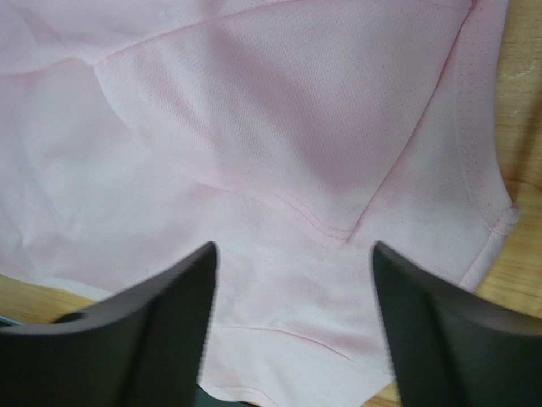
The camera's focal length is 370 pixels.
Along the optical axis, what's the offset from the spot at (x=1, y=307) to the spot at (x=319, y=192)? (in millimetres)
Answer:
About -267 mm.
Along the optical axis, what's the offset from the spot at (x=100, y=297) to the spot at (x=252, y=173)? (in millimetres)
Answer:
About -143 mm.
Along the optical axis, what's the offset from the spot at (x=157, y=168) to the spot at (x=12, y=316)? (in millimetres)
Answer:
About 227 mm.
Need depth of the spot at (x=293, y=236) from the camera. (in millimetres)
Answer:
Approximately 220 mm.
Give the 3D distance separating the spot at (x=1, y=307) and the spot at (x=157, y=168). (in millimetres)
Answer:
roughly 369 mm
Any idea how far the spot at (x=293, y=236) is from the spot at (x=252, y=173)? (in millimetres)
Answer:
I'd say 46 mm.
